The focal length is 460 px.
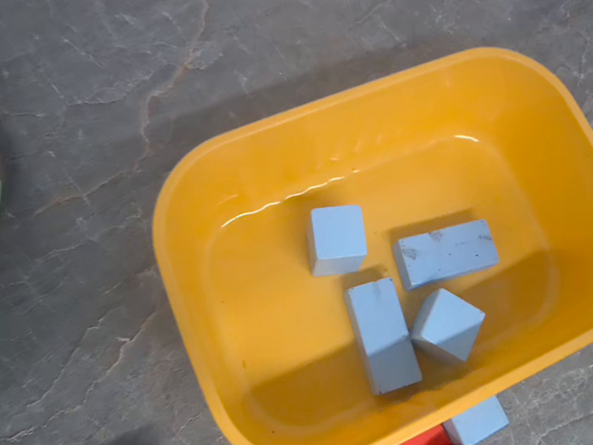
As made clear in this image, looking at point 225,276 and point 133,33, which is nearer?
point 225,276

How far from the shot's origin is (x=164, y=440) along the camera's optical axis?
0.248 m

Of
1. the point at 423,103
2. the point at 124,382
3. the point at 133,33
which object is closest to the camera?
the point at 124,382

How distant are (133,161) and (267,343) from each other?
5.53 inches

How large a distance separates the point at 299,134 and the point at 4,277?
189 mm

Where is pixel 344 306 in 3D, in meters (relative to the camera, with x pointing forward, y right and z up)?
(0.278, 0.031, -0.049)

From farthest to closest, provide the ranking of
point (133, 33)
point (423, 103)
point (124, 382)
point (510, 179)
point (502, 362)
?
point (133, 33) → point (510, 179) → point (423, 103) → point (124, 382) → point (502, 362)

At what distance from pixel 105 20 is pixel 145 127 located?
0.082 metres

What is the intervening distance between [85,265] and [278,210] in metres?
0.120

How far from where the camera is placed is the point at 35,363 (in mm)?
259

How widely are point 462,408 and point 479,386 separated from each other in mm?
14

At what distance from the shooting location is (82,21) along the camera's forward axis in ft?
1.120

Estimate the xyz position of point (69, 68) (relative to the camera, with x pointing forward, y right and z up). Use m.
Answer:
(0.328, -0.149, 0.092)

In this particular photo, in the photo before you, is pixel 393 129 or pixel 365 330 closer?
pixel 365 330

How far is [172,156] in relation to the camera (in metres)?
0.310

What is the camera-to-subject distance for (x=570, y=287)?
272 millimetres

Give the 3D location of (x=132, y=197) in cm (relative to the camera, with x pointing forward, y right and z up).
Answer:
(29.8, -10.2, 1.3)

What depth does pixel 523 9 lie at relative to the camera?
374 millimetres

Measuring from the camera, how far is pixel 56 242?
0.285 meters

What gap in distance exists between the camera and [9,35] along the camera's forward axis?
333mm

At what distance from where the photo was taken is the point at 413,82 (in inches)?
10.47

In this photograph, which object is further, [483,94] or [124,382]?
[483,94]

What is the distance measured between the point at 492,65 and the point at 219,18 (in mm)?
191
